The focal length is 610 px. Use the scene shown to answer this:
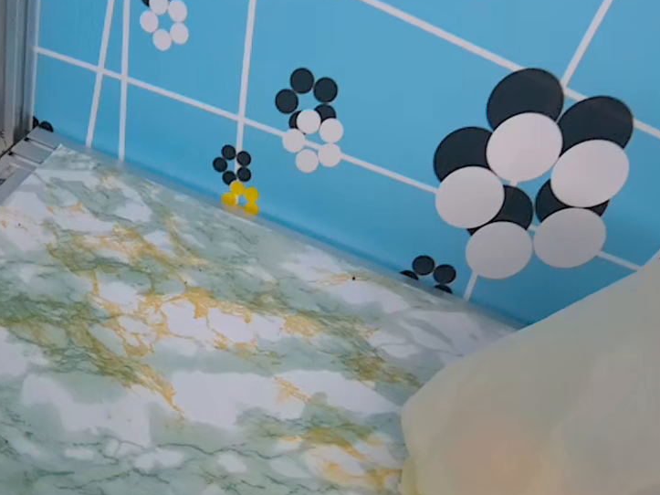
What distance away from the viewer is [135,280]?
0.448 metres

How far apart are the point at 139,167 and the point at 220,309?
20.4 centimetres

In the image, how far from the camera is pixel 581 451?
282 millimetres

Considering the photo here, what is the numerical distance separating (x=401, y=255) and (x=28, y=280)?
34.7cm

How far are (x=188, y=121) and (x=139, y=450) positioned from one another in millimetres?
314

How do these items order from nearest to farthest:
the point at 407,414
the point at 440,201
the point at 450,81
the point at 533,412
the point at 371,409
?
1. the point at 533,412
2. the point at 407,414
3. the point at 371,409
4. the point at 450,81
5. the point at 440,201

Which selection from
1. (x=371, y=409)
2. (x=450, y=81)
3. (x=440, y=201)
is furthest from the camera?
(x=440, y=201)

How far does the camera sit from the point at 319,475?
1.256ft

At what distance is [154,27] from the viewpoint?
528mm

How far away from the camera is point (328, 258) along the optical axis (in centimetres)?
56.3

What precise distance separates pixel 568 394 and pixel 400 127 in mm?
311

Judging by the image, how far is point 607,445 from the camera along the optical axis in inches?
10.91

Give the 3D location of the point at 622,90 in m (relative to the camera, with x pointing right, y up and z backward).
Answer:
(0.213, 0.107, -0.532)

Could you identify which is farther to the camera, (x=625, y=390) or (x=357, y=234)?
(x=357, y=234)

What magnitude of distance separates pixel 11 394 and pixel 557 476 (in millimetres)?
290

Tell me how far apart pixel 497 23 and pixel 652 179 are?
0.177 metres

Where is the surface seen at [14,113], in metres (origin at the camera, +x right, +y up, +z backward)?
(-0.299, 0.121, -0.549)

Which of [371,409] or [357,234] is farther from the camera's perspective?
[357,234]

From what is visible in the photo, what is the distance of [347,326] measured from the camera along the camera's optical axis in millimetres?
500

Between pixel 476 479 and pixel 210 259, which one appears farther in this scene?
pixel 210 259

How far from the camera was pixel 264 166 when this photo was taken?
581mm

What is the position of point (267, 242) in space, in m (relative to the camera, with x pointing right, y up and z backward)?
(-0.058, 0.004, -0.547)

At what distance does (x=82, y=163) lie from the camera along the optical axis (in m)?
0.531
